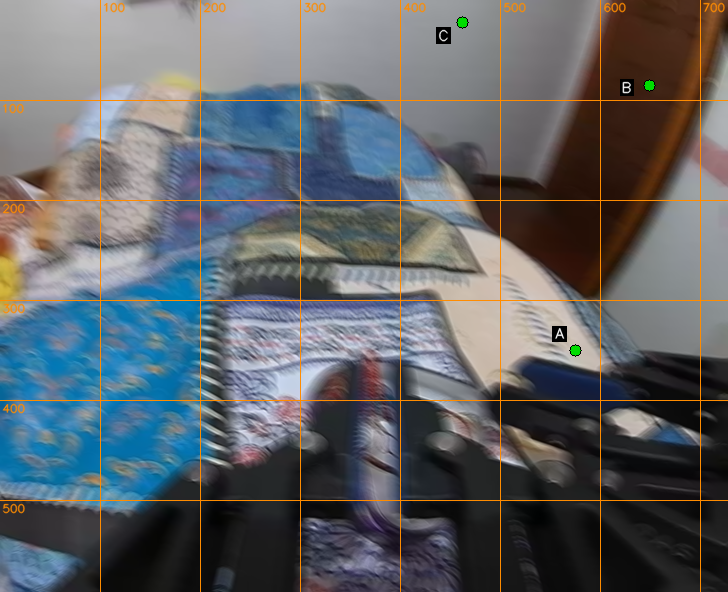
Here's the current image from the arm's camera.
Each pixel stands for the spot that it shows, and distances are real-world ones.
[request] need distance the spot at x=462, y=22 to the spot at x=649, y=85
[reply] approximately 997 millimetres
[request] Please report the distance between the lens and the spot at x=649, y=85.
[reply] approximately 1069 millimetres
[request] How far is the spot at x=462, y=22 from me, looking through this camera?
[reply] approximately 1208 millimetres
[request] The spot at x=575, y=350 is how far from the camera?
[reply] approximately 292 millimetres
